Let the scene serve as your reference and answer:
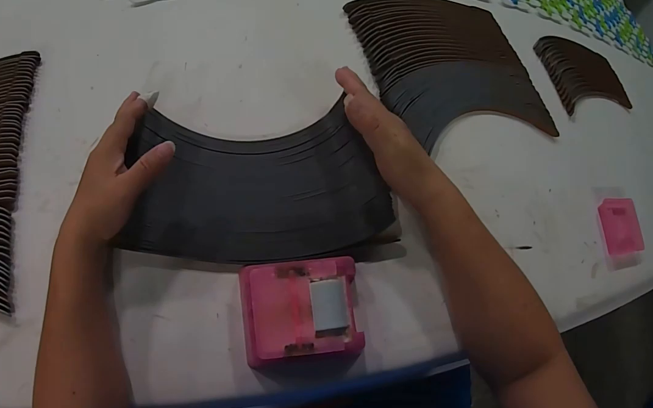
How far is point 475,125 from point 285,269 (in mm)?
334

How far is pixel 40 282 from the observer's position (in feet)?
1.037

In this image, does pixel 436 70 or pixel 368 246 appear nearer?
pixel 368 246

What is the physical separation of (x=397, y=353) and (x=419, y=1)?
21.49 inches

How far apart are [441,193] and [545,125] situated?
31.5cm

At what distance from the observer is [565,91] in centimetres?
56.0

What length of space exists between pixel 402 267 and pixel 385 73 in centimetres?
25.7

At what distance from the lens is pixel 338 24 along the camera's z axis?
0.520m

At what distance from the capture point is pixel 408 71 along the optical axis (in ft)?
1.595

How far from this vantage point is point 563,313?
1.380ft

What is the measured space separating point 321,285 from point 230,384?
0.131 metres

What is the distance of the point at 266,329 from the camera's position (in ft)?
1.040

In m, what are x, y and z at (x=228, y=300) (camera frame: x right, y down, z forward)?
(-0.097, 0.096, 0.354)

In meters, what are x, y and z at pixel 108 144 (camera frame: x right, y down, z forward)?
(-0.204, -0.063, 0.310)

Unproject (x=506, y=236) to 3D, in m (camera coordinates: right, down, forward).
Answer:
(0.235, 0.035, 0.444)

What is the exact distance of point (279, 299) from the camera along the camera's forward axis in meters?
0.330

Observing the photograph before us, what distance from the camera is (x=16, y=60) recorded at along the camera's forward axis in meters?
0.393

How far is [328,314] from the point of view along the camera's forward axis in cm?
33.7

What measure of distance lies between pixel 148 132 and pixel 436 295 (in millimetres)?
373
